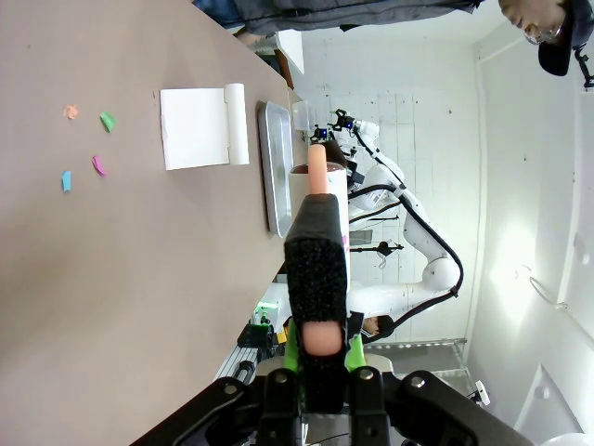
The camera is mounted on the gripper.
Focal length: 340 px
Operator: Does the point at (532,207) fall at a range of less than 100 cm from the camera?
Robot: No
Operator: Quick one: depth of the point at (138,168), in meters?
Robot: The point at (138,168) sits about 0.339 m away.
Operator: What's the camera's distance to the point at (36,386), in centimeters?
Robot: Close to 18.1 cm.
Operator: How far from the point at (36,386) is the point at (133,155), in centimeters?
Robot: It comes to 24.9 cm.
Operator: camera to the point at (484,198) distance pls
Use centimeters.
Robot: Roughly 353.8 cm.
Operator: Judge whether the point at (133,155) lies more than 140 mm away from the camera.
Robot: Yes
